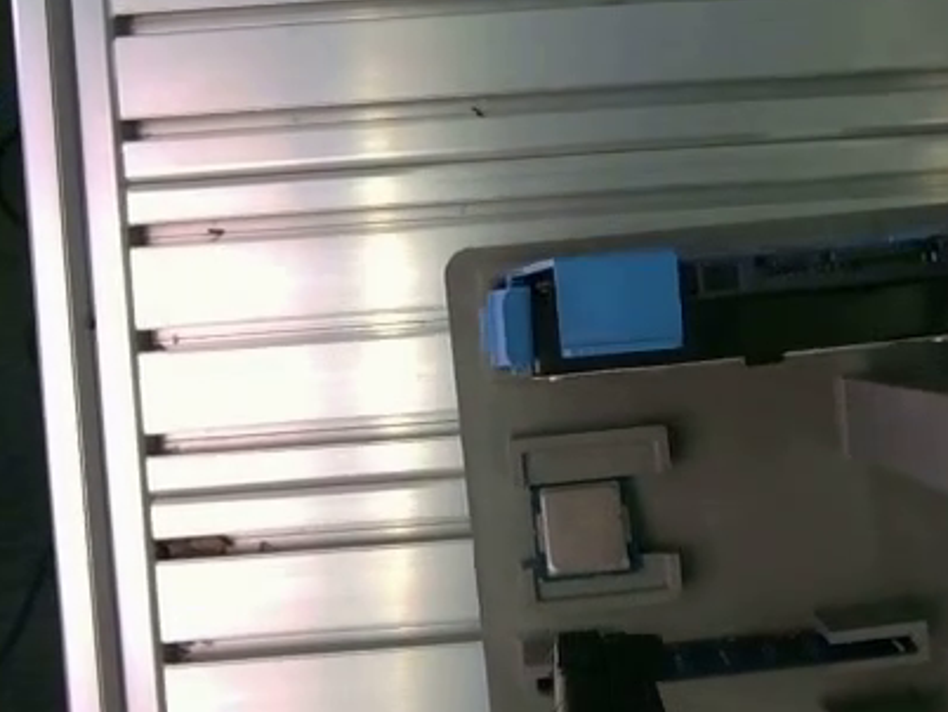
depth to the small silver chip at (583, 522) - 34.1 cm.
the small silver chip at (583, 522)_width - 3.3 cm.
